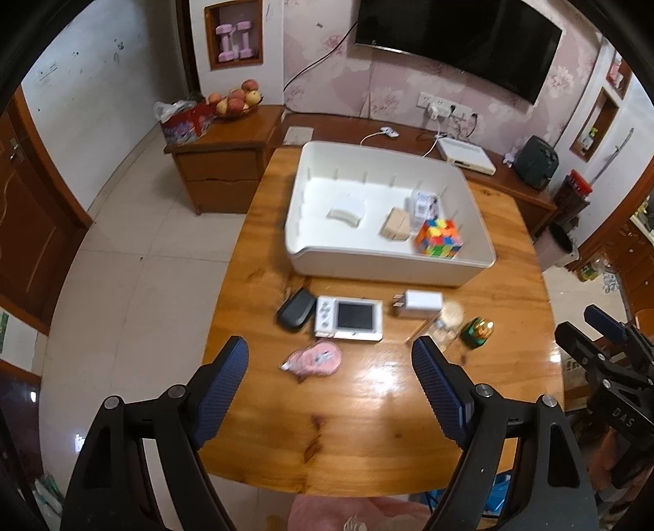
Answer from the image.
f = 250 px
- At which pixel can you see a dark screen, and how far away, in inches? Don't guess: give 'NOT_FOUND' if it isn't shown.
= [350, 319], 12.6 inches
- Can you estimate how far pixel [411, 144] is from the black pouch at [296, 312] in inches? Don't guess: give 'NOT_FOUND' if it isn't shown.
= 45.4
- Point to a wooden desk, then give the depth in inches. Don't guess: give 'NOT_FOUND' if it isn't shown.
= [368, 408], 11.3 inches
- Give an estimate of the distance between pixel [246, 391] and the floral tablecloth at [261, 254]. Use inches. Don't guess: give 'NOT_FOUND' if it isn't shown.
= NOT_FOUND
